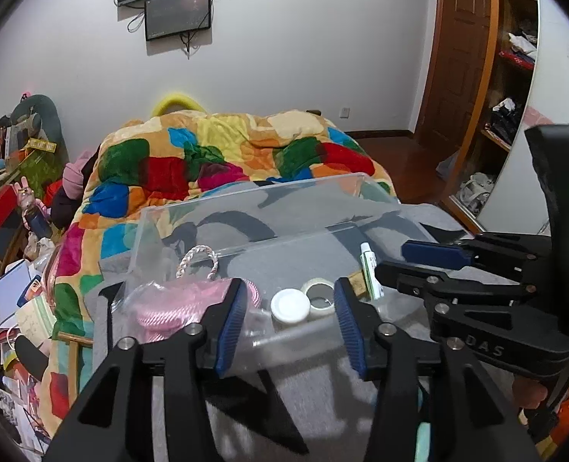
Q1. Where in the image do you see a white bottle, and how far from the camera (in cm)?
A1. (290, 306), 17 cm

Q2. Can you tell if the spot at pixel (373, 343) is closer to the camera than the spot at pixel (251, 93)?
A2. yes

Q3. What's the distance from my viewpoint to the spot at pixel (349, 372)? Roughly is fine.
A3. approximately 17 cm

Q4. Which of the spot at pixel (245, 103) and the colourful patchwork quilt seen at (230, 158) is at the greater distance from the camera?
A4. the spot at pixel (245, 103)

